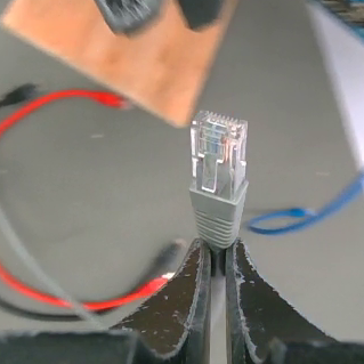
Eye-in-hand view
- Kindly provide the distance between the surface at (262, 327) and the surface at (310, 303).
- 59.7 centimeters
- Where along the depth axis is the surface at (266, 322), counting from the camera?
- 8.1 centimeters
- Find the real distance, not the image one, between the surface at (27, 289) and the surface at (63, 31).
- 27.2 centimeters
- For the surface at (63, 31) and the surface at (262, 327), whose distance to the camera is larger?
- the surface at (63, 31)
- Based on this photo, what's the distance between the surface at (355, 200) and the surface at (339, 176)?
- 5.1 centimeters
